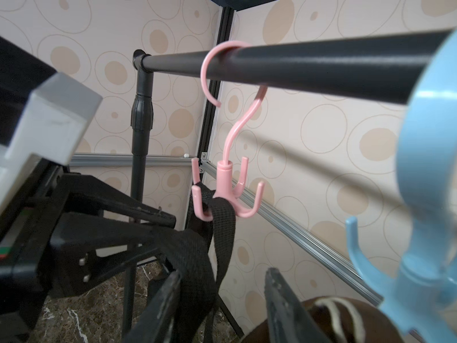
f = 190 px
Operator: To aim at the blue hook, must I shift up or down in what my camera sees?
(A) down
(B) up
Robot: (B) up
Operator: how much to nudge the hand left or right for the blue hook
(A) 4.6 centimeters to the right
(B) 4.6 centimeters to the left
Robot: (A) 4.6 centimeters to the right
